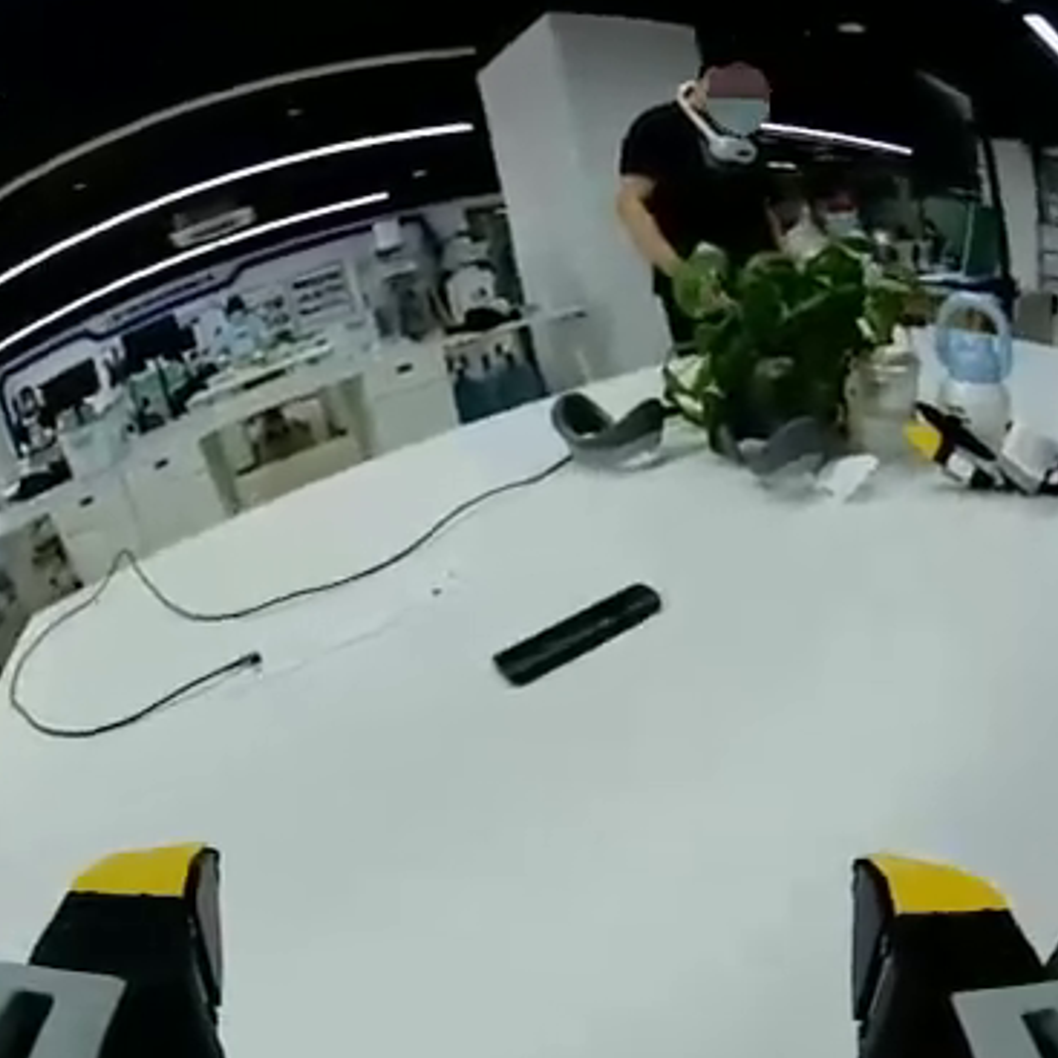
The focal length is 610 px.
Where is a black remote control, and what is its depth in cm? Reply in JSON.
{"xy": [578, 635], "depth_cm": 50.3}
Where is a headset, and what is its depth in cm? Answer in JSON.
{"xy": [609, 428], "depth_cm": 80.4}
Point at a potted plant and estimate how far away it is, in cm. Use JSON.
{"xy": [785, 335], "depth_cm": 65.1}
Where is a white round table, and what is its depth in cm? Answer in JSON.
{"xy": [540, 883], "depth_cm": 30.5}
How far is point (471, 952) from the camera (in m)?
0.271
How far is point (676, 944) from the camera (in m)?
0.253
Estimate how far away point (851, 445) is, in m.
0.711
